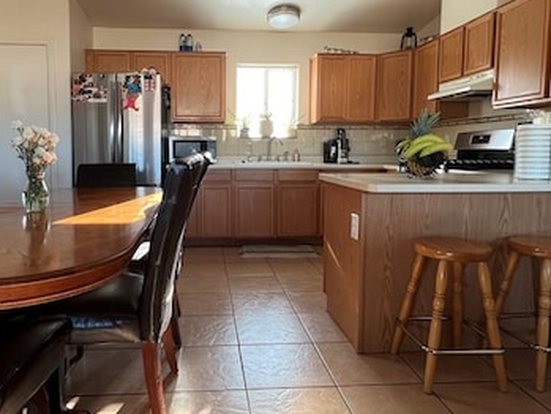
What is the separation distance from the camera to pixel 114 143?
3.48 metres

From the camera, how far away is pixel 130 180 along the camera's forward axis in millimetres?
2765

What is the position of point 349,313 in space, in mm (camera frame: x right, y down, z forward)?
(366, 546, 2195)

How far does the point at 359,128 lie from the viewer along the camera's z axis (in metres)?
4.70

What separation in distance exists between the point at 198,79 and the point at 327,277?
2579 mm

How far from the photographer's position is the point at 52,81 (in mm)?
3304

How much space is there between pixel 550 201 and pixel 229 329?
5.78 feet

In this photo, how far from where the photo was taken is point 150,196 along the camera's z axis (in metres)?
2.08

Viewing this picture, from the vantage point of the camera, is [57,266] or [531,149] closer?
[57,266]

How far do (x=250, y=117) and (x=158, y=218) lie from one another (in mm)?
3453

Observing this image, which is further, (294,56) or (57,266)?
(294,56)

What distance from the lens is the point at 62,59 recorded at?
3278mm

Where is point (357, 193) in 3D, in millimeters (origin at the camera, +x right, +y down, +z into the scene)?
(386, -76, 2027)

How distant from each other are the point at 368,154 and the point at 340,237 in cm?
269

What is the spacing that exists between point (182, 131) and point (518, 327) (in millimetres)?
3446

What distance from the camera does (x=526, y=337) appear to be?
2.29 metres

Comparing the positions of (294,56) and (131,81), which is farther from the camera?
(294,56)

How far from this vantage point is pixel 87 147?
3471 millimetres

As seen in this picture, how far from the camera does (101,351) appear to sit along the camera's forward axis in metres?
2.00

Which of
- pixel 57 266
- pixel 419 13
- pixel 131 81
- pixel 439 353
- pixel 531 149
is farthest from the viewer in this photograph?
pixel 419 13

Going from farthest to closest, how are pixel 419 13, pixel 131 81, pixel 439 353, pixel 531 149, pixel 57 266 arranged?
pixel 419 13 > pixel 131 81 > pixel 531 149 > pixel 439 353 > pixel 57 266

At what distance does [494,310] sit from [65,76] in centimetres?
354

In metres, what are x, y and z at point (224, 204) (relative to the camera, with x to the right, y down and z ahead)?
(-0.54, -0.04, 3.99)
